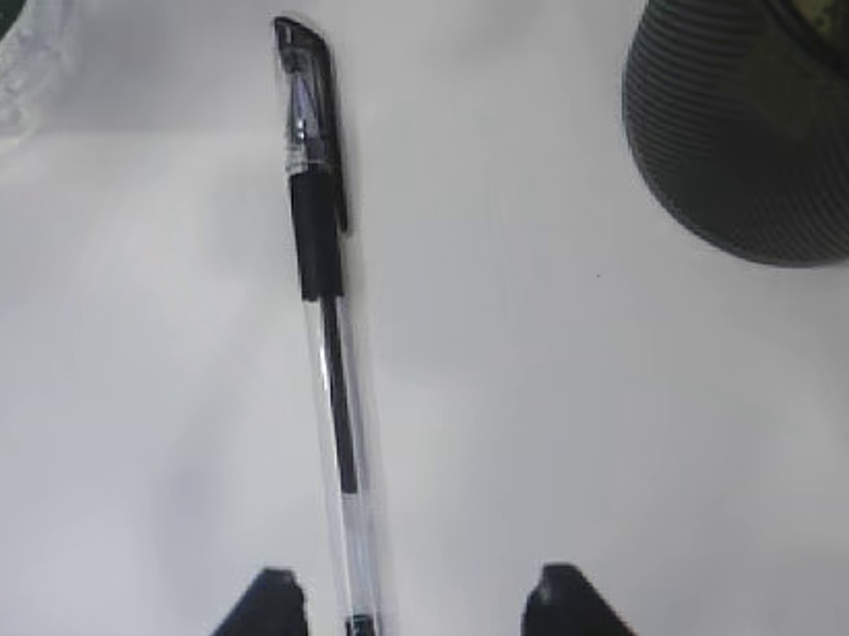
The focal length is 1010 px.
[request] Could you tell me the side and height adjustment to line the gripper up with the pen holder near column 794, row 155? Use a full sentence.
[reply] Relative to where the gripper currently aims, the pen holder near column 794, row 155 lies 0.07 metres to the right and 0.04 metres up.
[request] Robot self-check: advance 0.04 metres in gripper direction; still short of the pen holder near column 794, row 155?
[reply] yes
